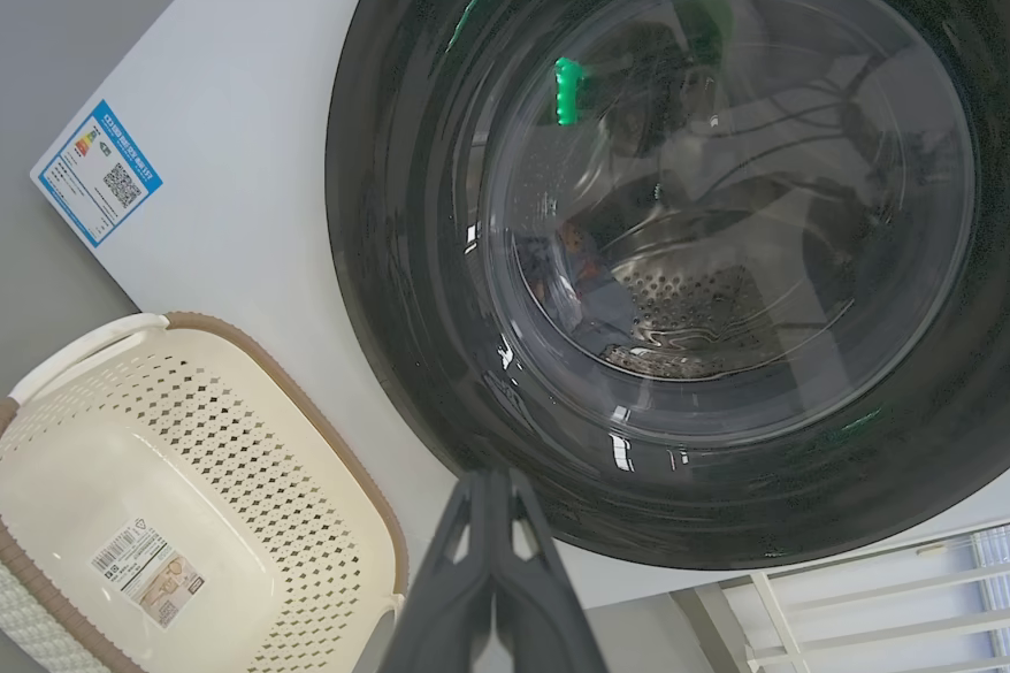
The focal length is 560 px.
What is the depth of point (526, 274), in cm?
39.8
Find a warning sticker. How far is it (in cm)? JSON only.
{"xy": [137, 560], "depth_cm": 42.5}
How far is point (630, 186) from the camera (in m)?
0.362
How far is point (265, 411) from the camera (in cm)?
45.4
